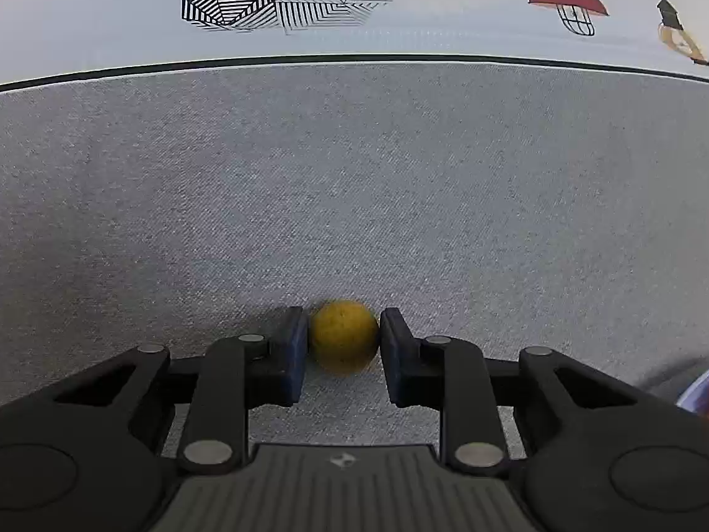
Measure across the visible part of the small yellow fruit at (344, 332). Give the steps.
Real size ≈ 2.5 cm
Opposite edges: (344, 300), (344, 374)
Size in the image = 374 - 300 = 74 px
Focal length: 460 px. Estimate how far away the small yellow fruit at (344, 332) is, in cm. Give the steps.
Distance from the camera = focal length · real size / size in the image = 460 · 2.5 / 74 = 15.5 cm
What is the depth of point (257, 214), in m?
0.192
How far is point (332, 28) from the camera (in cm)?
25.1
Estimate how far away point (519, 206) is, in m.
0.216
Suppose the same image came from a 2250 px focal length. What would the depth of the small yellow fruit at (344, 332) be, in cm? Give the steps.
Distance from the camera = focal length · real size / size in the image = 2250 · 2.5 / 74 = 76.0 cm
